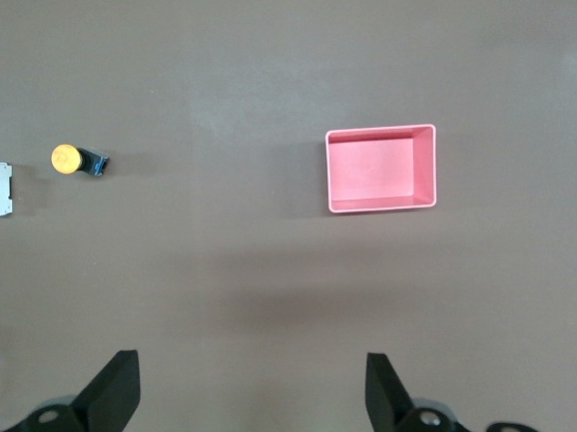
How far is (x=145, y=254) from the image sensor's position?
602 millimetres

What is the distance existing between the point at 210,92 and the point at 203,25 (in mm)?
94

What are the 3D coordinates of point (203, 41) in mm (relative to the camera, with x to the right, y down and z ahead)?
(-124, -254, 560)

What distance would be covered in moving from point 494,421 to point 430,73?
569 mm

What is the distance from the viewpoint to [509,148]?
57.8 centimetres

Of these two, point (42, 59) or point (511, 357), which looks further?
point (511, 357)

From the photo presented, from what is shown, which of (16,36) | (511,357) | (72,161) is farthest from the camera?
(511,357)

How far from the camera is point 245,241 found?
598 mm

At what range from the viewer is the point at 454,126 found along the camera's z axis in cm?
57.4

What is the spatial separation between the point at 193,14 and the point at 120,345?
0.526m

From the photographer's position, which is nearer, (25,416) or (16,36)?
(16,36)

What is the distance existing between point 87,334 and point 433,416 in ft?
2.131

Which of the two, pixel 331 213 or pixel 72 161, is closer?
pixel 72 161

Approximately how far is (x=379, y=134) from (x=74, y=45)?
1.521ft

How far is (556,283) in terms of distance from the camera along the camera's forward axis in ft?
1.981

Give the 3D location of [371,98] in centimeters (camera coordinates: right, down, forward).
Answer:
(12.2, -17.2, 57.0)

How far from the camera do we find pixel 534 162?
1.904 feet

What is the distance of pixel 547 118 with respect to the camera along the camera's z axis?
1.877 feet

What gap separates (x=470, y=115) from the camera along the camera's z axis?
572 mm

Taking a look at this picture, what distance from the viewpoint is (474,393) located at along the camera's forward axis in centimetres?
62.8

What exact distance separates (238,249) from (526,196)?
1.466 ft

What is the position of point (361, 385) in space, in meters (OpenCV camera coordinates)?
(0.120, 0.278, 0.628)

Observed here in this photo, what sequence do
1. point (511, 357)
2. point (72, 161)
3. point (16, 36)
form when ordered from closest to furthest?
1. point (72, 161)
2. point (16, 36)
3. point (511, 357)
